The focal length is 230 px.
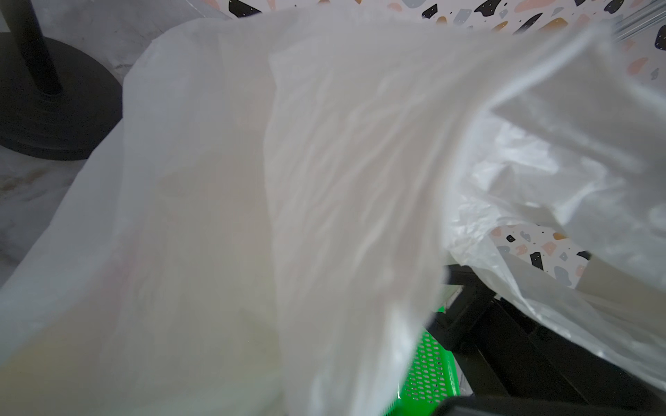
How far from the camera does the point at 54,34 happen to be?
0.24 metres

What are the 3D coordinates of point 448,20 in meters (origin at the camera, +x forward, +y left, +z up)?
(0.463, -0.237, 0.363)

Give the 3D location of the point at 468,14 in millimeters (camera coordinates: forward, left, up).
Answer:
(455, -271, 369)

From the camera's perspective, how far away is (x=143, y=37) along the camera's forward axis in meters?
0.30

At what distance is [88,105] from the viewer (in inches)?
9.25

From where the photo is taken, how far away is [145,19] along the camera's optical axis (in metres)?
0.30

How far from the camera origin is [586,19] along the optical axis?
1.606ft

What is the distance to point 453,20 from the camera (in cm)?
46.4

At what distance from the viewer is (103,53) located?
268 millimetres

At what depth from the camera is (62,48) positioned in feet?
0.77

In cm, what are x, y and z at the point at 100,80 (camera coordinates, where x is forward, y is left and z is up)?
(24.8, 24.1, 13.5)

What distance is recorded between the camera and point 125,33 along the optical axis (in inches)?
11.29
